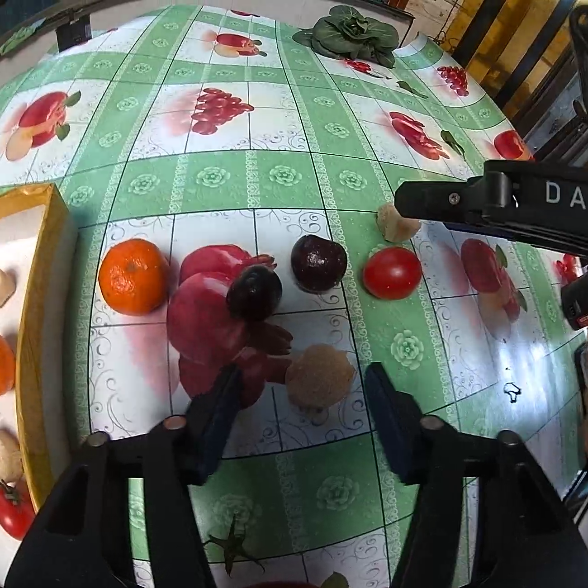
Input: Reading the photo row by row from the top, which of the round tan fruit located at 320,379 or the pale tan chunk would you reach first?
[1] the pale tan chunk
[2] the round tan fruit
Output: 1
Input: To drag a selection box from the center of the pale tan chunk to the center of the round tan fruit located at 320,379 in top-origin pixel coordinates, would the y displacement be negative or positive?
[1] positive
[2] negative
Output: 1
